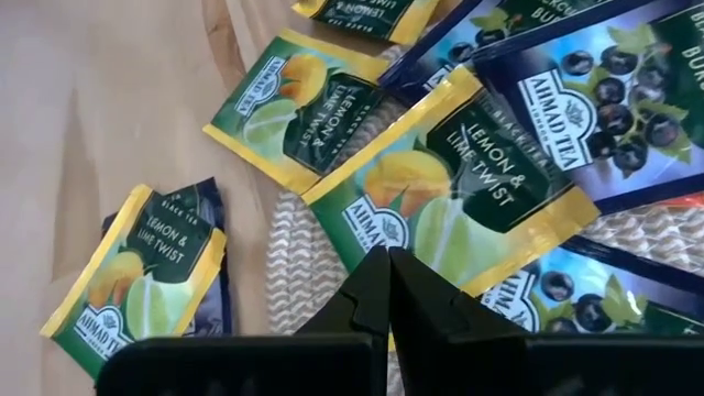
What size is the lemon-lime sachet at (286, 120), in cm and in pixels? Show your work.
True span: about 6.5 cm
Edge pixels: (254, 164), (341, 48)
Span in pixels = sqrt((341 - 254)^2 + (164 - 48)^2) = 145 px
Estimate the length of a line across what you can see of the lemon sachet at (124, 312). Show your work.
True span: about 7.4 cm
Edge pixels: (86, 370), (190, 212)
Span in pixels = sqrt((190 - 86)^2 + (370 - 212)^2) = 189 px
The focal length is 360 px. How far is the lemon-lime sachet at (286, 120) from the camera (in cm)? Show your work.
Depth = focal length * true span / span in pixels = 360 * 6.5 / 145 = 16.1 cm
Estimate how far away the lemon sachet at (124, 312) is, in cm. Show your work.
Depth = focal length * true span / span in pixels = 360 * 7.4 / 189 = 14.1 cm
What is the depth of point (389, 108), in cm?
13.9
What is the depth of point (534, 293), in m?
0.106
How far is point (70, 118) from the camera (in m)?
0.200
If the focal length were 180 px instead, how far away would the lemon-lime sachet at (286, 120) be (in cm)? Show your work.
Depth = focal length * true span / span in pixels = 180 * 6.5 / 145 = 8.1 cm
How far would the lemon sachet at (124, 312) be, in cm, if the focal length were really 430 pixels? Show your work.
Depth = focal length * true span / span in pixels = 430 * 7.4 / 189 = 16.8 cm
